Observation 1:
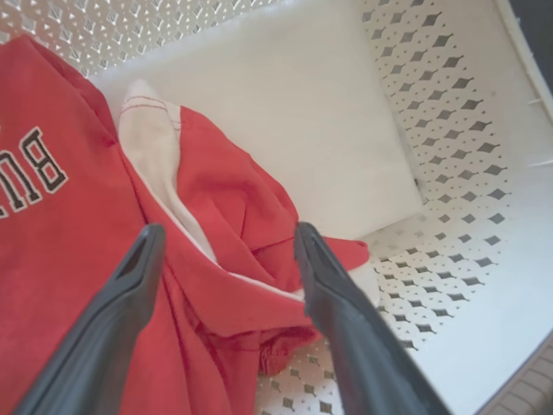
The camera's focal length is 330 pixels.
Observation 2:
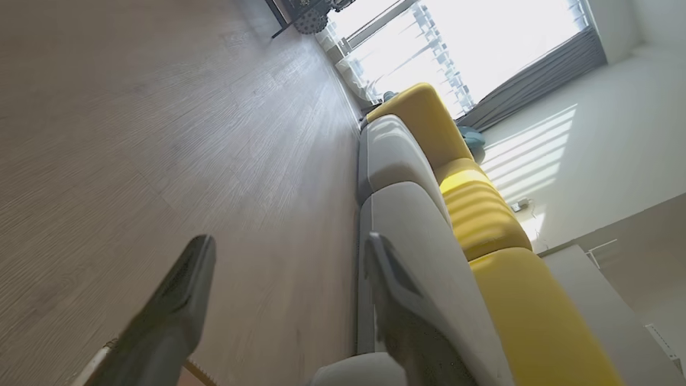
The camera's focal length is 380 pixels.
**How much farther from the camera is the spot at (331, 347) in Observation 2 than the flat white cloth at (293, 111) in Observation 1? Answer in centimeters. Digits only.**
87.6

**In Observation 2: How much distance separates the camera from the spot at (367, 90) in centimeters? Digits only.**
407.8

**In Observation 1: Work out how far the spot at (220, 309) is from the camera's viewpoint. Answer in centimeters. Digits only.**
14.1

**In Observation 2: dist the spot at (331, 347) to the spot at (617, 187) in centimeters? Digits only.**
235.2

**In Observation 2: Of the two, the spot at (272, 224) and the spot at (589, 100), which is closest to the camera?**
spot at (272, 224)

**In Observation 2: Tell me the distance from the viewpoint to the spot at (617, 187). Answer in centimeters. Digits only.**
255.6

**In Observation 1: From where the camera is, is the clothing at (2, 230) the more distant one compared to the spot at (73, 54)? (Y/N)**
N

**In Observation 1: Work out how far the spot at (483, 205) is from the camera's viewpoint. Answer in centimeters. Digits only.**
20.5

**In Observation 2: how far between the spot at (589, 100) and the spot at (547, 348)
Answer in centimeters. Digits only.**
305.7

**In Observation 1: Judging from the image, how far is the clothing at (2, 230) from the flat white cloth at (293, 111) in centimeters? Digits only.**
17.6

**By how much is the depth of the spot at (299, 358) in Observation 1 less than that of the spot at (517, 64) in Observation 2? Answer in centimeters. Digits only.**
392.8

